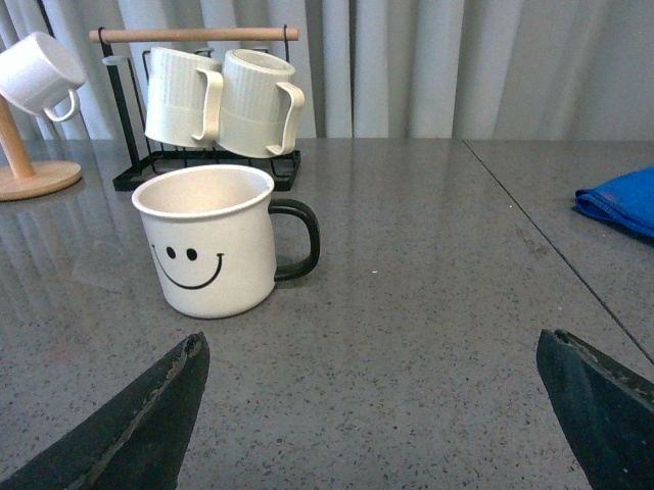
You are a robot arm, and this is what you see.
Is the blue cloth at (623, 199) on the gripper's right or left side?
right
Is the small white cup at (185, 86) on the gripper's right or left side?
left
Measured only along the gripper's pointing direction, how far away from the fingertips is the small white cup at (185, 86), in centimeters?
38.8 centimeters
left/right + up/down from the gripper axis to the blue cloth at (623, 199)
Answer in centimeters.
right by 28.6 centimeters; down by 8.8 centimeters
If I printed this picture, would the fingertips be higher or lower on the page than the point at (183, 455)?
higher
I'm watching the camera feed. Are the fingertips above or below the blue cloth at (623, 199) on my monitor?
below
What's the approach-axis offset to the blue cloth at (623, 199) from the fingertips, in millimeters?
298 millimeters
